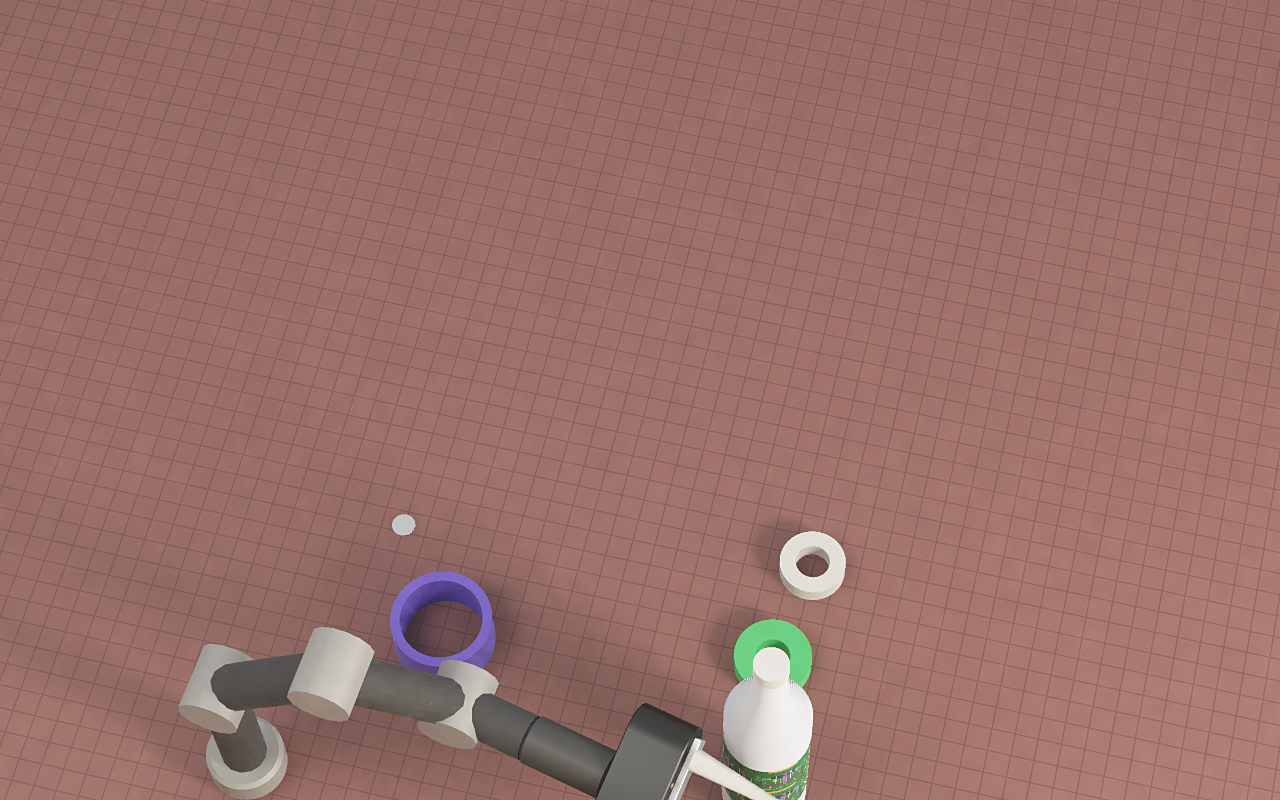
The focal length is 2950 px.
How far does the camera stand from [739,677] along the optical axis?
8.868 feet

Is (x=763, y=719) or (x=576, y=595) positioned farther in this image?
(x=576, y=595)

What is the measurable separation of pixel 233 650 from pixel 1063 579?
782 millimetres

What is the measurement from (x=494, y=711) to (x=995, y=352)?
0.670m

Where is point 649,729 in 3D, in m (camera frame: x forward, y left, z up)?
(2.457, -0.008, -0.274)

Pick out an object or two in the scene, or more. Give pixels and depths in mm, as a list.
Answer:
- coin (403,525): 2787 mm

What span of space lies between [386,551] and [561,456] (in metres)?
0.191

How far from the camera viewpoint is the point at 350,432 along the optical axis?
2.835m

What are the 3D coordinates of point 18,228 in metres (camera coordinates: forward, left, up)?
(2.944, 0.620, 0.171)

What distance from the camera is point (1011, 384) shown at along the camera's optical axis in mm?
2847

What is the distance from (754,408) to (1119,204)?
430 mm

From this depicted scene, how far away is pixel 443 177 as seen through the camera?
2.963 metres

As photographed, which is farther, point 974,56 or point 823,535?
point 974,56

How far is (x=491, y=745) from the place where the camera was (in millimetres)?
2503

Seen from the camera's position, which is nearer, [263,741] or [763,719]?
[763,719]

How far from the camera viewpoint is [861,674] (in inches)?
106.83

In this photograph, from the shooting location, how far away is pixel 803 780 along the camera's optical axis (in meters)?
2.589

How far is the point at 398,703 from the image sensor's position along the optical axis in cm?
243.4
